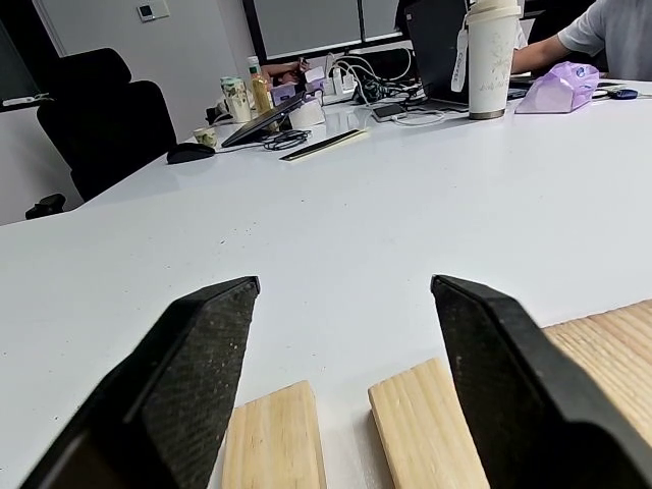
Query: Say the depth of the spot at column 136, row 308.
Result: Around 10.1 inches.
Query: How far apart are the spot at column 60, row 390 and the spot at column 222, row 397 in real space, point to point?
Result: Around 7.4 inches.
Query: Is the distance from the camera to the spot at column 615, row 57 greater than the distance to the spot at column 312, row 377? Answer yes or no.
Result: Yes.
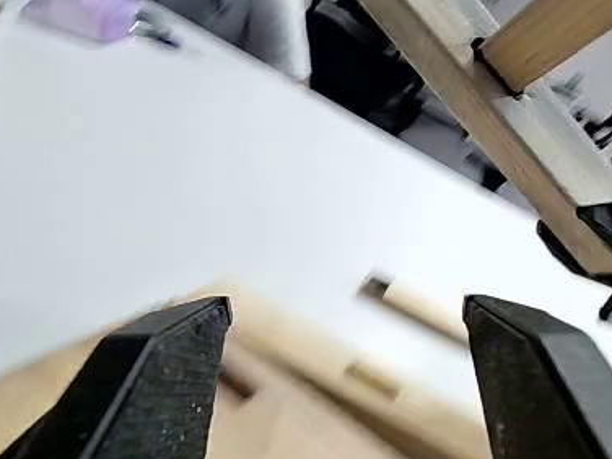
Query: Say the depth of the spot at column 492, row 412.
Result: Around 3.3 inches.
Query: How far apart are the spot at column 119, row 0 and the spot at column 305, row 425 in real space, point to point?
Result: Around 24.8 inches.
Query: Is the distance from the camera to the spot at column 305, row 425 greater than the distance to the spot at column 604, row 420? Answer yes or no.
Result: Yes.
